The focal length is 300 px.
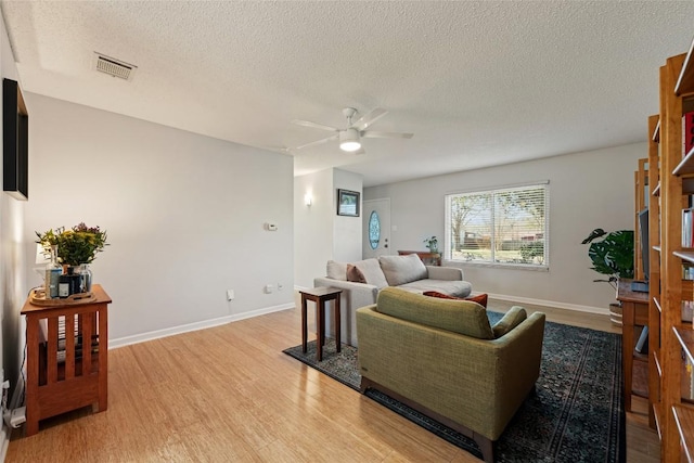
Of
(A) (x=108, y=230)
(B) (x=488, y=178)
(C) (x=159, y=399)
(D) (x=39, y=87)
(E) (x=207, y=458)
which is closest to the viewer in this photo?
(E) (x=207, y=458)

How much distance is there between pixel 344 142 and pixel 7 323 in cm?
280

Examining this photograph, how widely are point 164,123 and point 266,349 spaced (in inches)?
109

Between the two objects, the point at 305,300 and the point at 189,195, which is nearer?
the point at 305,300

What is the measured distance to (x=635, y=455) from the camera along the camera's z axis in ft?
5.33

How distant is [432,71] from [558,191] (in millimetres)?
3733

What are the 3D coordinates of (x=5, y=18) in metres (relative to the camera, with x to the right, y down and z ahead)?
(-2.01, -1.25, 1.77)

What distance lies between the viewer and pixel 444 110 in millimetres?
3029

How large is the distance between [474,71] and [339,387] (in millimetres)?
2660

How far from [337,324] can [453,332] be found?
1.50m

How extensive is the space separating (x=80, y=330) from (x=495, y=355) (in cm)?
267

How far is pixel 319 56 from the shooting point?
2.12 metres

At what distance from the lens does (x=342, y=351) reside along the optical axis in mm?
3002

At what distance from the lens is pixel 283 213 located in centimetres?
466

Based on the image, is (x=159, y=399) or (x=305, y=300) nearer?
(x=159, y=399)

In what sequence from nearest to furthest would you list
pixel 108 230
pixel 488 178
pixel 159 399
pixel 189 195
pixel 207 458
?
1. pixel 207 458
2. pixel 159 399
3. pixel 108 230
4. pixel 189 195
5. pixel 488 178

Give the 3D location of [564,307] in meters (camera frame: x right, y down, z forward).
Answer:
(3.41, 1.19, 4.71)

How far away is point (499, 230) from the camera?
5.49m

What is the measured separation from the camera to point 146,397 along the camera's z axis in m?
2.21

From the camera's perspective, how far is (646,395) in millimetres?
2104

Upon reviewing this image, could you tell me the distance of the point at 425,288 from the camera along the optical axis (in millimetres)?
3838

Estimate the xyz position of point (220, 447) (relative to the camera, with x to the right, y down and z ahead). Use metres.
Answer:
(-0.72, 1.23, 1.71)

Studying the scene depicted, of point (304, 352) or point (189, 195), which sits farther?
point (189, 195)
